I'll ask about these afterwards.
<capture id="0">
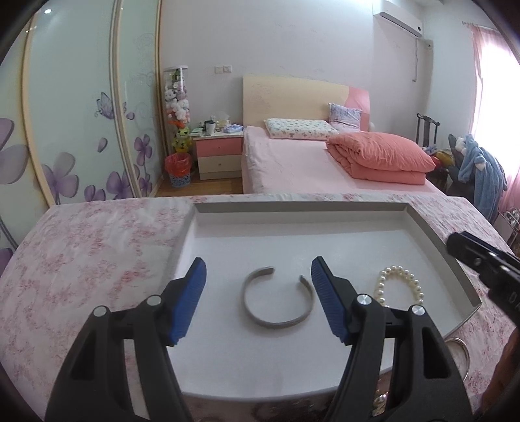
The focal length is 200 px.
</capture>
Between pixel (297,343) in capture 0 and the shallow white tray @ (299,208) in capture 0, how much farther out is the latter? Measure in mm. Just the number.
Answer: 115
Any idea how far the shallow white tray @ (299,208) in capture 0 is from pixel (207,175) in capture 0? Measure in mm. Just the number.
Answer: 1783
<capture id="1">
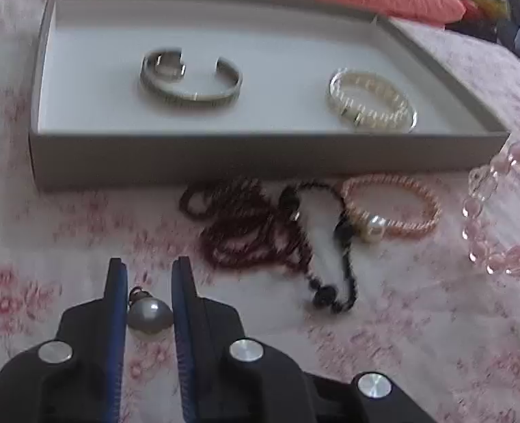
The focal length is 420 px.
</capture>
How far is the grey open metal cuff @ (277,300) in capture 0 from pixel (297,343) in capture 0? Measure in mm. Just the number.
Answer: 45
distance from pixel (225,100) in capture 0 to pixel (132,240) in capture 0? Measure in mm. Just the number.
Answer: 1987
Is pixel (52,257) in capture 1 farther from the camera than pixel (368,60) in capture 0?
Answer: nope
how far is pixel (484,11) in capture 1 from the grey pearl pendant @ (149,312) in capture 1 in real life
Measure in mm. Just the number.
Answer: 2529
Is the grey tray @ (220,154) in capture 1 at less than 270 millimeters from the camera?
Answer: yep
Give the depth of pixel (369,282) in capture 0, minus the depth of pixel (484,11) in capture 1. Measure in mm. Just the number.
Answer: -1764
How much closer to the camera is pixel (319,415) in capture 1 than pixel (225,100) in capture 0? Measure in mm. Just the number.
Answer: 1737
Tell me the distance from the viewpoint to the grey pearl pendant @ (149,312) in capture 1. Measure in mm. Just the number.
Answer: 115
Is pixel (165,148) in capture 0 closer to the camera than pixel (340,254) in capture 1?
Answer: nope
